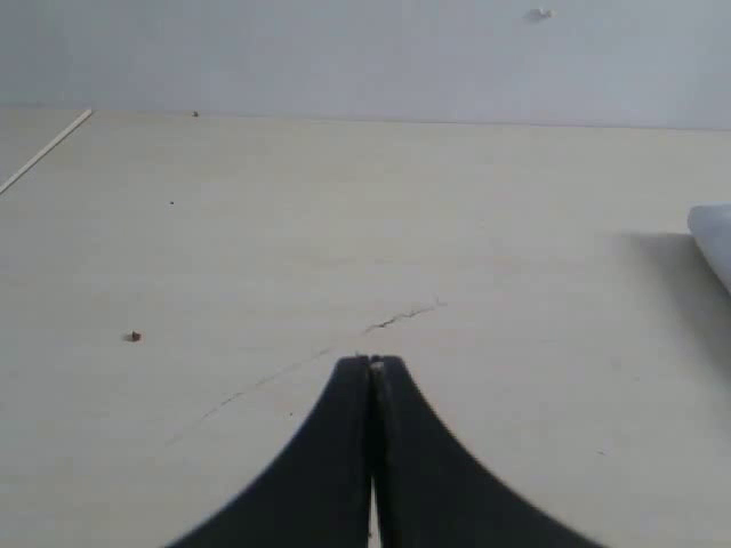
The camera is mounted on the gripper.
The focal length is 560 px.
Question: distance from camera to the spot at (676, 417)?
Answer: Estimated at 32.8 cm.

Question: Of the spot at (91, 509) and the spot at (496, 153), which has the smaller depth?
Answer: The spot at (91, 509).

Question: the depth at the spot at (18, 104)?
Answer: I'd say 67.4 cm.

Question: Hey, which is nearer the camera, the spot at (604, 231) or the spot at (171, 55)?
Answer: That would be the spot at (604, 231).

